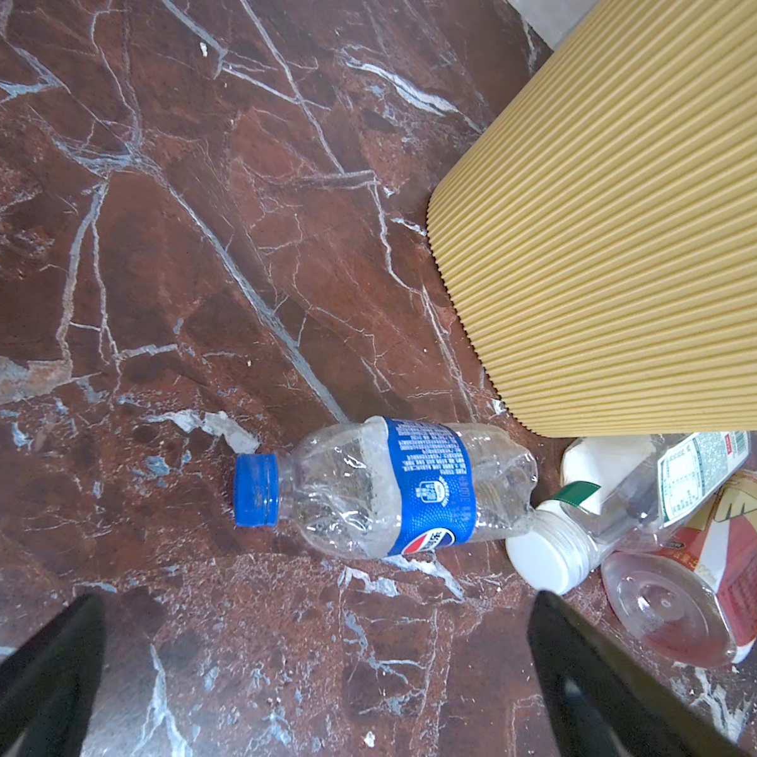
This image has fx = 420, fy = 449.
**Should the TCP slide left or right to align with the red-and-yellow labelled bottle at x=708, y=563?**
right

**Distance the end effector must still advance to draw even with the crushed blue-labelled bottle at x=388, y=487 in cm?**
approx. 9.1 cm

**How far must I push the gripper forward so the fingertips line up with the red-and-yellow labelled bottle at x=708, y=563 in cm?**
approx. 11.2 cm

**How far do I shift left or right to line up with the crushed blue-labelled bottle at x=388, y=487 in cm?**
right by 3.5 cm

